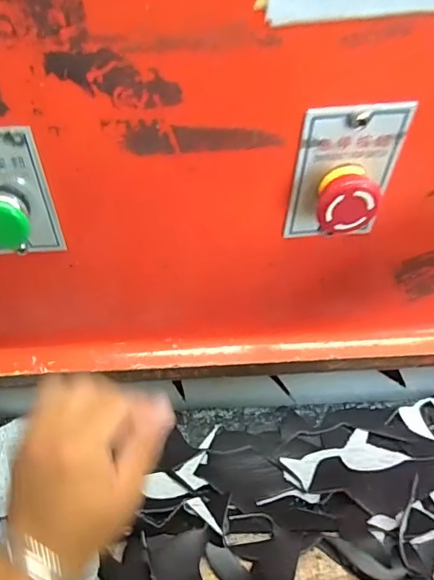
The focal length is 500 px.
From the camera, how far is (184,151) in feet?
1.054

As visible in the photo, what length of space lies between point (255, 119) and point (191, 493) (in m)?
0.317

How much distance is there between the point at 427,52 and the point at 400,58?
0.013 meters

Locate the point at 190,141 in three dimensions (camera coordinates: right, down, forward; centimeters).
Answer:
(-1.7, -8.1, 31.6)

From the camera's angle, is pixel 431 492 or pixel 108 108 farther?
pixel 431 492

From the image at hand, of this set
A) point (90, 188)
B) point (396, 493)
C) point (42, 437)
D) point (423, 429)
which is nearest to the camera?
point (42, 437)

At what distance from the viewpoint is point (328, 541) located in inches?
16.60

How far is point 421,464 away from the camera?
47.9 cm

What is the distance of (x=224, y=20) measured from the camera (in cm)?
27.3

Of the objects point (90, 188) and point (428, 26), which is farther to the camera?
point (90, 188)

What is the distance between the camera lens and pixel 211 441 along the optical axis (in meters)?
0.502

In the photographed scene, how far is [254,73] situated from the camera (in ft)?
0.960

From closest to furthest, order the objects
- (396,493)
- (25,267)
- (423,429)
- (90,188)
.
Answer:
(90,188) < (396,493) < (423,429) < (25,267)

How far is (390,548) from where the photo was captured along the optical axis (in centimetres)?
41.5

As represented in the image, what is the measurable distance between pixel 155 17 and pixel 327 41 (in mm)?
86

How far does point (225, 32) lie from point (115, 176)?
0.099 m

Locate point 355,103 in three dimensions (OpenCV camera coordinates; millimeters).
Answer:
(73, -96, 312)

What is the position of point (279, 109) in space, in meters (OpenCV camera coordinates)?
(0.032, -0.094, 0.308)

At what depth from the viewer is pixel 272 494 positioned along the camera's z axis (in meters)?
0.459

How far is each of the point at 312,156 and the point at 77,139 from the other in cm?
13.8

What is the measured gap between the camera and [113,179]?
0.332 metres

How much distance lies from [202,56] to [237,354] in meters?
0.245

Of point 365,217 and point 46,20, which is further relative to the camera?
point 365,217
